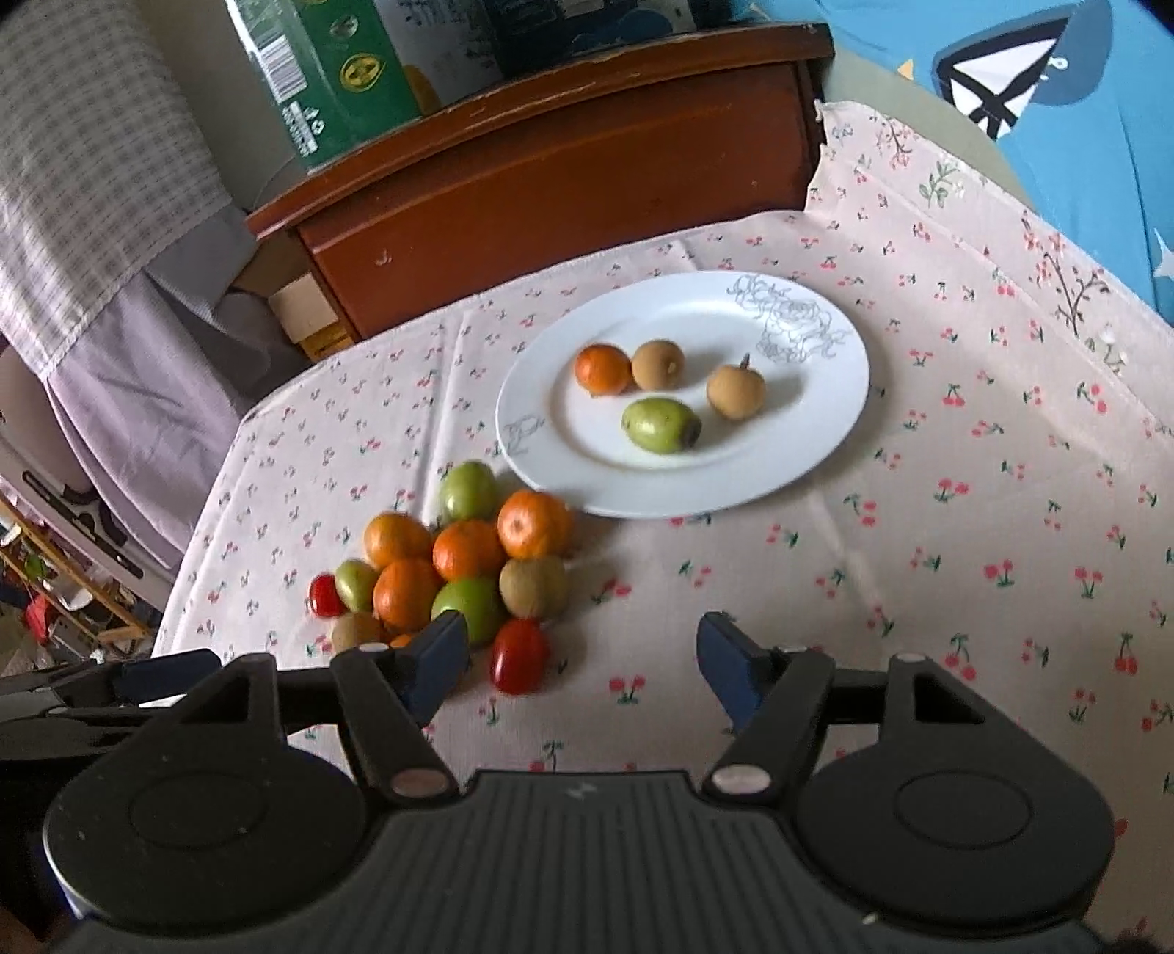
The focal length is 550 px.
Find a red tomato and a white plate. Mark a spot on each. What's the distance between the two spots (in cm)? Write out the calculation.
Red tomato: at (519, 657), depth ≈ 20.0 cm
White plate: at (821, 411), depth ≈ 23.9 cm
Difference across the image ≈ 17.0 cm
Depth difference = 23.9 - 20.0 = 3.9 cm
Straight-line distance = sqrt(difference across the image^2 + depth difference^2) = sqrt(17.0^2 + 3.9^2) = 17.4 cm
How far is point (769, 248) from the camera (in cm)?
37.0
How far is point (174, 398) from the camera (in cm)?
52.9
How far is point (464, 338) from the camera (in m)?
0.410
